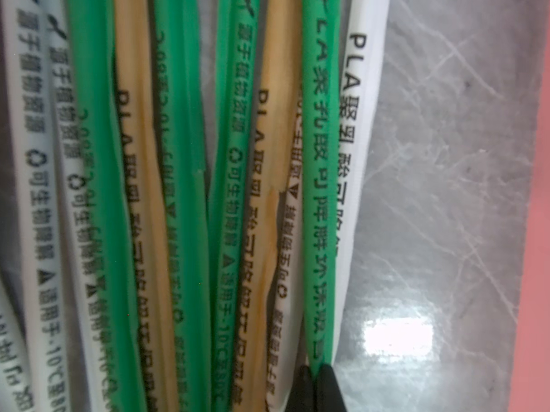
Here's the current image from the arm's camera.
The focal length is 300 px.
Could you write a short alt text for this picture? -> Wrapped straws in green, white and tan lie side by side on a grey surface, with a dark gripper tip at the bottom.
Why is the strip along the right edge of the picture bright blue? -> It isn't blue; the strip along the right edge is pink.
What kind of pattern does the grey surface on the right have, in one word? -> Marbled
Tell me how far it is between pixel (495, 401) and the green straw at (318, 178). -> 10.4 centimetres
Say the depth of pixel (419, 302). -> 9.7 centimetres
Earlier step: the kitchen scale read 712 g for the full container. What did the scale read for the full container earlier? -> 712 g
